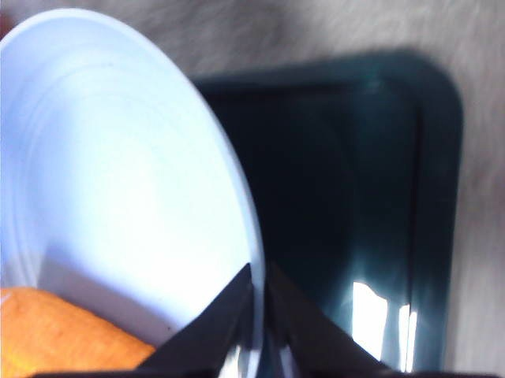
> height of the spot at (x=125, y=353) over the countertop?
4 cm
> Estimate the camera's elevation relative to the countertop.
14 cm
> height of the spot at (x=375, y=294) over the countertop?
0 cm
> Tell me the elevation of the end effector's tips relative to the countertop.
4 cm
